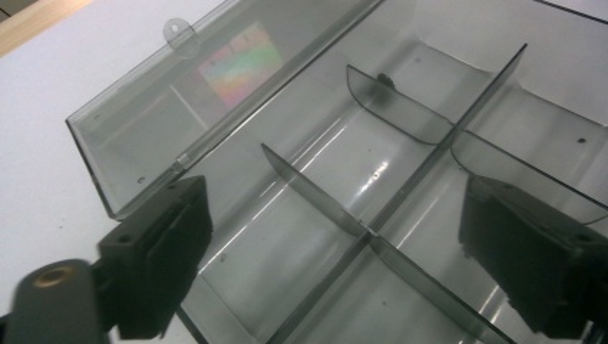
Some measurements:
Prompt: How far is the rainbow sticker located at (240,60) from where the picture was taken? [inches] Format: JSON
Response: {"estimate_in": 7.9}

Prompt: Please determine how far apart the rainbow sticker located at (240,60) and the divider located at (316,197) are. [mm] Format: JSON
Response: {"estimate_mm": 115}

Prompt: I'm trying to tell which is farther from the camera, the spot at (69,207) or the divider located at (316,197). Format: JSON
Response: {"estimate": "spot at (69,207)"}

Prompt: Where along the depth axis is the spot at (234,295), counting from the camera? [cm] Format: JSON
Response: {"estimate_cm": 13.4}

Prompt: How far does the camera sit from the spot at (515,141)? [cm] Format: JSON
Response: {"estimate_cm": 15.1}

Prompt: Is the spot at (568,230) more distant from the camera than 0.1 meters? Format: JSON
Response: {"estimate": false}

